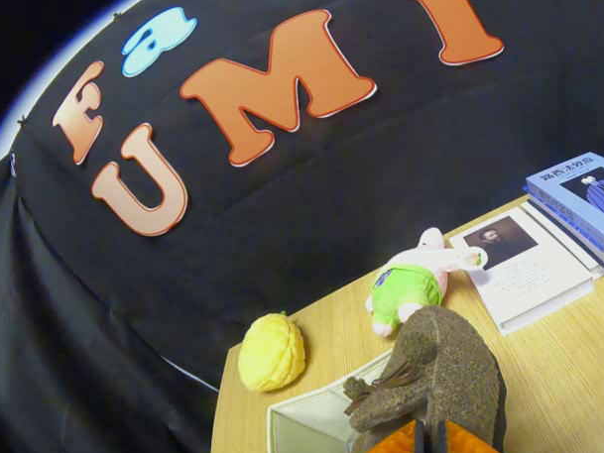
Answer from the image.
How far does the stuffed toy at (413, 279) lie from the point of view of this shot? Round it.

The depth is 44cm.

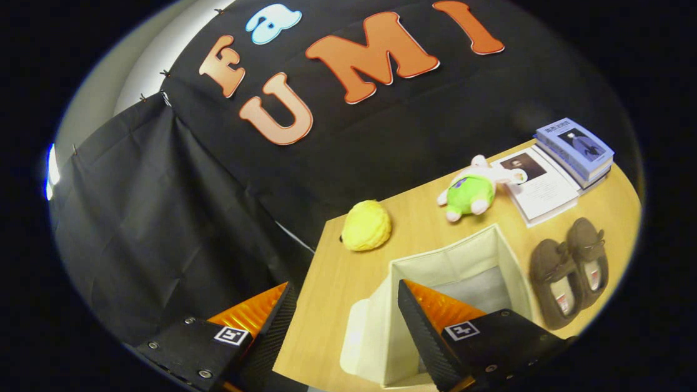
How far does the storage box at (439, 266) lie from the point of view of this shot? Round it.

The depth is 30cm.

